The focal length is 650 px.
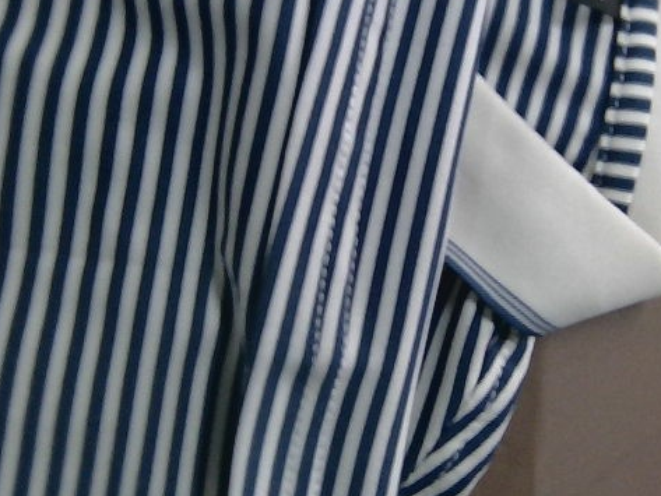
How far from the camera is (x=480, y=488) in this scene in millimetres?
165

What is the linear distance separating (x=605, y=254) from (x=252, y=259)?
0.085 m

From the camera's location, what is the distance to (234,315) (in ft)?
0.493

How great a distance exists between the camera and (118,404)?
0.148 m

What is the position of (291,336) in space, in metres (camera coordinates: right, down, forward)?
(-0.008, 0.019, 0.140)

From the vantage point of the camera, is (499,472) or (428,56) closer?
(428,56)

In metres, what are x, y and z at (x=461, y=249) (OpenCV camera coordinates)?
(0.032, 0.000, 0.156)

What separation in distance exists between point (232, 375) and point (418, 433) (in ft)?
0.155

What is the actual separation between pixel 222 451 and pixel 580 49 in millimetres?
131

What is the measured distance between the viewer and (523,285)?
15.5 cm

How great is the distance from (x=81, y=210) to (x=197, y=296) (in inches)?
1.24

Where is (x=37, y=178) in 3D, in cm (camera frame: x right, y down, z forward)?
(-6.3, -1.5, 14.3)

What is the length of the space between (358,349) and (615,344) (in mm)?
74

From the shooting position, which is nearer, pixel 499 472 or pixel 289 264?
pixel 289 264

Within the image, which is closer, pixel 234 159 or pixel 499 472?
pixel 234 159

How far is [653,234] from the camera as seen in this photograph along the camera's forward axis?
0.528ft

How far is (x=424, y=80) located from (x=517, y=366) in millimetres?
74

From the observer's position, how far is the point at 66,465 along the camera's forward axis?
5.79 inches

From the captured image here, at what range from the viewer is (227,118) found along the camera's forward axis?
0.143 m

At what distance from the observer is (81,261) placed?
0.145 m

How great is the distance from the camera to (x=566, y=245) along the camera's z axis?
15.5 centimetres
